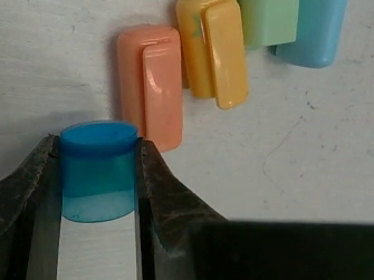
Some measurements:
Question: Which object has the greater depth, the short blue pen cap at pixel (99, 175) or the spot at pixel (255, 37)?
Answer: The farther one is the spot at pixel (255, 37).

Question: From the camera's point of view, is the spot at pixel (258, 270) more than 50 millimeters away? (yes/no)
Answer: no

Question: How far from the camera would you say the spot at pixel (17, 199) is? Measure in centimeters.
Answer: Approximately 8.9 centimeters.

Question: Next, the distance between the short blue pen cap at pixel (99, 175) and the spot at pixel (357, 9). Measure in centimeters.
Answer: Somewhere around 15.2 centimeters.

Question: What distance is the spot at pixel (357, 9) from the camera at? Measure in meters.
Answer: Maybe 0.216 meters.

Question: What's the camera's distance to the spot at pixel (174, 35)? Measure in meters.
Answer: About 0.153 meters from the camera.

